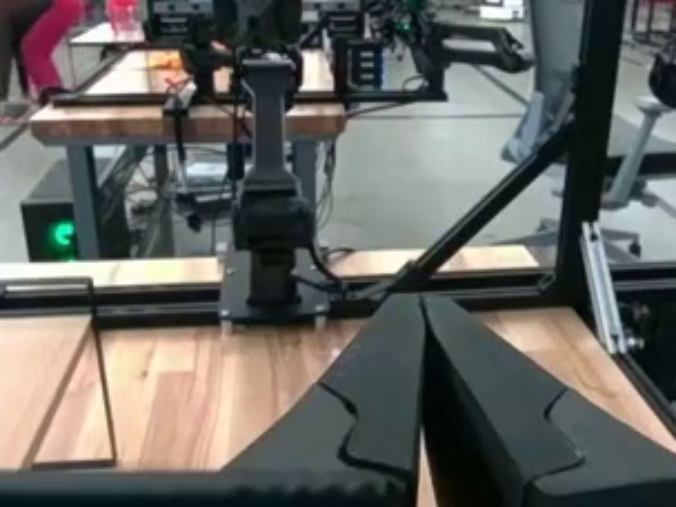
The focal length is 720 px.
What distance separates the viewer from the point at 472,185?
3.54 meters

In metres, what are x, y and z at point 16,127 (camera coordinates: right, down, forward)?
(-2.014, -0.793, 4.543)

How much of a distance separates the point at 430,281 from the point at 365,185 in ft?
8.77

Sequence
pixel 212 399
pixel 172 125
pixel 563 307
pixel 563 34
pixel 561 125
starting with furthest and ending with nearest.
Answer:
pixel 563 34 → pixel 172 125 → pixel 563 307 → pixel 561 125 → pixel 212 399

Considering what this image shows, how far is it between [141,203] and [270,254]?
89.49 inches

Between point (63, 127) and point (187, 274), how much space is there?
101.3 centimetres

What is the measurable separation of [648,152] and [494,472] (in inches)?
105.34

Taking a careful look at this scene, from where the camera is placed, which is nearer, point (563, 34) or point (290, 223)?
point (290, 223)

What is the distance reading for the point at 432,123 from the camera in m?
4.47

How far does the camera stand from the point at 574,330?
83.3cm

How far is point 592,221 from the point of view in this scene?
0.83 meters

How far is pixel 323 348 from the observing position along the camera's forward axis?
800mm

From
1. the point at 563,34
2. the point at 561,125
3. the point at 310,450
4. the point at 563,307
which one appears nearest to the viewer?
the point at 310,450

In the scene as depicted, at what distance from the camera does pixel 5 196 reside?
3515 millimetres

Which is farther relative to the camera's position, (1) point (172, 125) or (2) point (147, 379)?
(1) point (172, 125)

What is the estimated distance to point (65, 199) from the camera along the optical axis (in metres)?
2.25

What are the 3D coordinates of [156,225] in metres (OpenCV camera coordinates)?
(-0.725, -0.115, 2.925)

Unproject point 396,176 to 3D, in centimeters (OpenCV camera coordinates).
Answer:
(30.4, -39.6, 367.5)

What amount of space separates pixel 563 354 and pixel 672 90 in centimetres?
43.1

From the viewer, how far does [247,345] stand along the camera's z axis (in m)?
0.81

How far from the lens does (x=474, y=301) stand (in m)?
0.87

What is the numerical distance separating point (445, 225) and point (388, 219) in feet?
0.85

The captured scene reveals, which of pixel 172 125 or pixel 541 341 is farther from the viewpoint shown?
pixel 172 125
